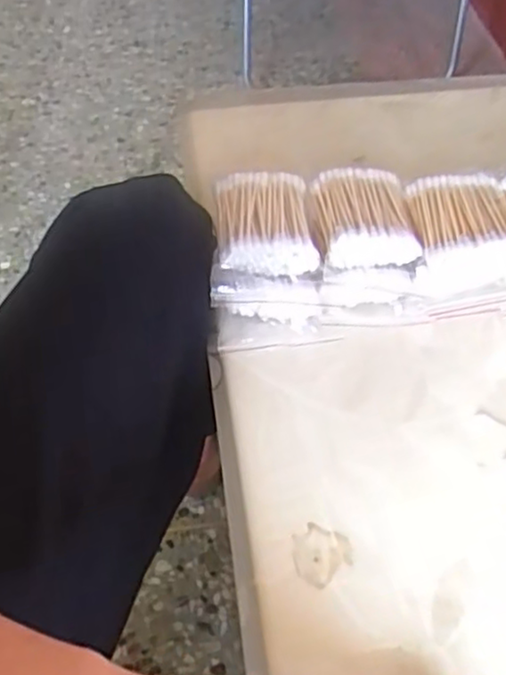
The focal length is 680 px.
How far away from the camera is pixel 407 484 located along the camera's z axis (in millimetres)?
391

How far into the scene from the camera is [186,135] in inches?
22.84

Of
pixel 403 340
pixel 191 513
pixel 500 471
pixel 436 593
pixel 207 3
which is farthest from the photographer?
pixel 207 3

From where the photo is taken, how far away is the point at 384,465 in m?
0.397

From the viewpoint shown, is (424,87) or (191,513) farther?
(191,513)

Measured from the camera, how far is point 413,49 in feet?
4.332

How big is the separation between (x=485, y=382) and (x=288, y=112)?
29.5 centimetres

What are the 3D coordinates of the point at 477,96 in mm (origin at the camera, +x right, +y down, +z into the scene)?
(196, -211, 592)

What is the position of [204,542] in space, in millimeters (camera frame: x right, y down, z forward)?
(-56, 229, 780)

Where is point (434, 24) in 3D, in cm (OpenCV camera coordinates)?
(35.6, -61.3, 130.7)

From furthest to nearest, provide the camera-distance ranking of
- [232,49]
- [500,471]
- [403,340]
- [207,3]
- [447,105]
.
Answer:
[207,3] > [232,49] > [447,105] > [403,340] > [500,471]

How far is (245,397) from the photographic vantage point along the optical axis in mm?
413

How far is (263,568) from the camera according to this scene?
0.366 metres

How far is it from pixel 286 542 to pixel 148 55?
3.950 feet

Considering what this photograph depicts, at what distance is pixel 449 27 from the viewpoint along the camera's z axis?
129.9cm

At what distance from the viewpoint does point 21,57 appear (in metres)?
1.345

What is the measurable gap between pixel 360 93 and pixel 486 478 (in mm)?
361

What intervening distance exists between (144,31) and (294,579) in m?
1.318

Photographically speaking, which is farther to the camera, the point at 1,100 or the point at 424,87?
the point at 1,100

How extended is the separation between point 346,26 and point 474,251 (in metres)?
1.141

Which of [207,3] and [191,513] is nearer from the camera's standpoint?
[191,513]

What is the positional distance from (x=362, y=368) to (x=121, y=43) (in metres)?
1.217

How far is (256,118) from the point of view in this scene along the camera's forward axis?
1.924ft
